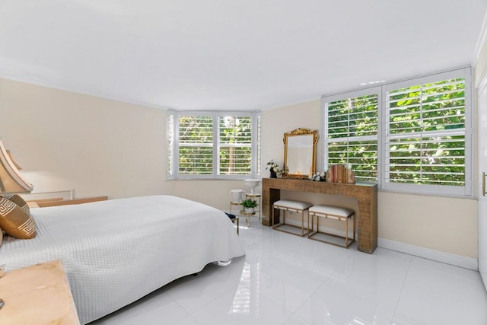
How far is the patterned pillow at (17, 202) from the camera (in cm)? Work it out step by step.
Opposite edges: (3, 196), (29, 213)
Actual span ≈ 27.8 cm
Span in the image = √((29 - 3)² + (213 - 196)²) = 31 px
Focal length ≈ 220 px
Distance = focal length · actual span / span in the image = 220 · 27.8 / 31 = 197.3 cm
